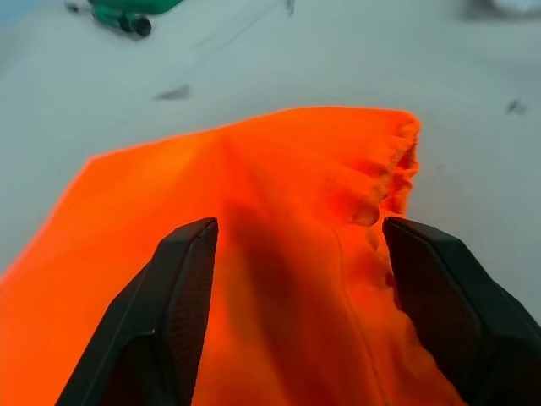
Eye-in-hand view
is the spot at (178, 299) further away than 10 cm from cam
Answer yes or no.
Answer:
No.
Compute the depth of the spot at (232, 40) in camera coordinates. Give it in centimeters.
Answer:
About 26.8 cm.
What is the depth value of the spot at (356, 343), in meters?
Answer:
About 0.072 m.
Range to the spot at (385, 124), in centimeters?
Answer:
About 12.1 cm.
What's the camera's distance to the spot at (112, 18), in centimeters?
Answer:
About 34.1 cm.
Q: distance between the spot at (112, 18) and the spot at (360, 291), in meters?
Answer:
About 0.385 m.
